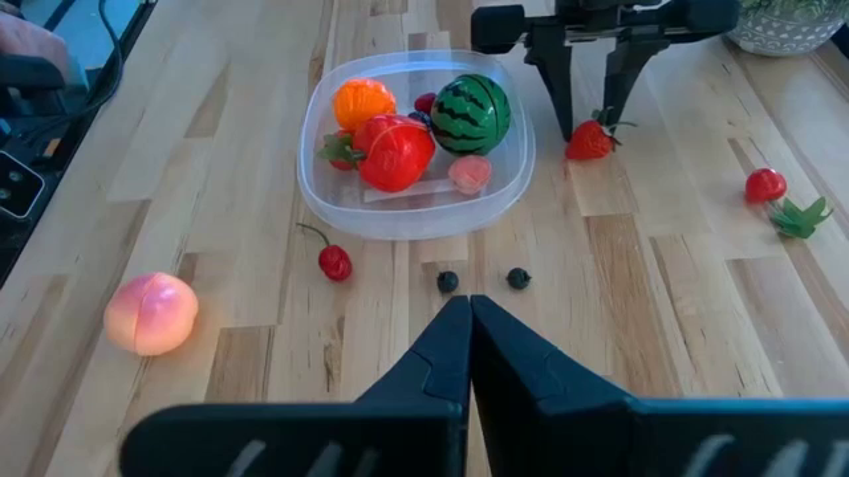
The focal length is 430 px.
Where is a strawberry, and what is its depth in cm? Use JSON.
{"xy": [593, 141], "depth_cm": 33.9}
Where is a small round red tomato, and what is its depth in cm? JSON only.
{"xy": [764, 183], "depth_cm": 31.5}
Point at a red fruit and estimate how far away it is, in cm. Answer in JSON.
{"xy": [419, 106], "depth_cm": 36.7}
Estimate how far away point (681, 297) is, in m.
0.297
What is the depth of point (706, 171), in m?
0.344
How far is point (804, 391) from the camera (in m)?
0.266
